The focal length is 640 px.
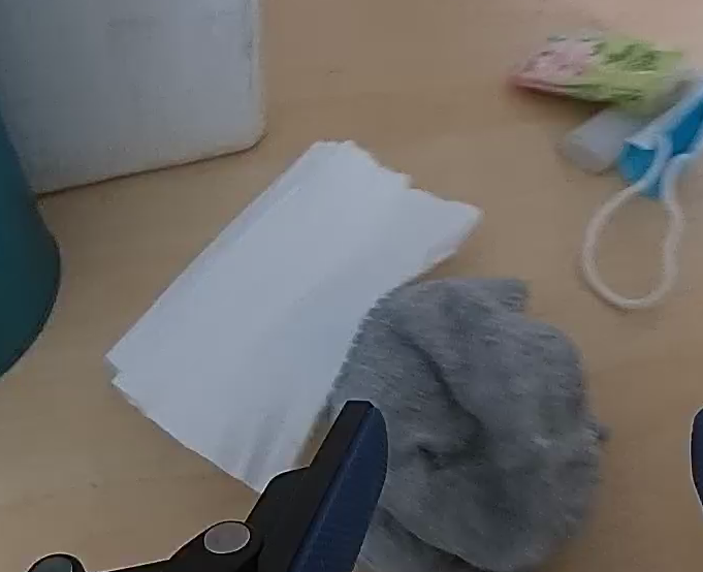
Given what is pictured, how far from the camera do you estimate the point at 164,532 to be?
15.4 cm

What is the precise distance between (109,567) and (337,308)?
3.93 inches

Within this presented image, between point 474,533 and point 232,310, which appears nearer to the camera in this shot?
point 474,533

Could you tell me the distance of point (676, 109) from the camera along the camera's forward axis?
0.680 feet

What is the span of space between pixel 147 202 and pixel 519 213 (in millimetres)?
142

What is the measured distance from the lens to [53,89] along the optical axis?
8.23 inches

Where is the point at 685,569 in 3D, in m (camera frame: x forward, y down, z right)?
(0.135, 0.075, 0.080)

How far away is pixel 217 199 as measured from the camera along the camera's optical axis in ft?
0.775

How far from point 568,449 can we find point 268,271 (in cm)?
10.4

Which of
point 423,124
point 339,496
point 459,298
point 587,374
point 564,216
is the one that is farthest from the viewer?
point 423,124

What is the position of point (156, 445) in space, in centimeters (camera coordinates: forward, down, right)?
(17.1, 4.4, -5.7)

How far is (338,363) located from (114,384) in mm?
71

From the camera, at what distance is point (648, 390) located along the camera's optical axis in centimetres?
17.1

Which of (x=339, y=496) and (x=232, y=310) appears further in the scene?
(x=232, y=310)

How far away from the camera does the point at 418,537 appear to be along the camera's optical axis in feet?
0.430

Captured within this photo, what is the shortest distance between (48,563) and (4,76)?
183mm

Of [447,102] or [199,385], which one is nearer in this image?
[199,385]

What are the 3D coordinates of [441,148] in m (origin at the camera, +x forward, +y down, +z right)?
(0.251, -0.056, 0.035)

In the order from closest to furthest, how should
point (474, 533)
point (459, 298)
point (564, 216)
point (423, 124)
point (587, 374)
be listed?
point (474, 533) → point (459, 298) → point (587, 374) → point (564, 216) → point (423, 124)

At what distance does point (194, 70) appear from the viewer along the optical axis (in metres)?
0.219

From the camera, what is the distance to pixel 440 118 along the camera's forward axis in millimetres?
265

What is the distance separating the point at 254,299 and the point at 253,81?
0.301 feet

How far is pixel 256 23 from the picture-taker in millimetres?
216
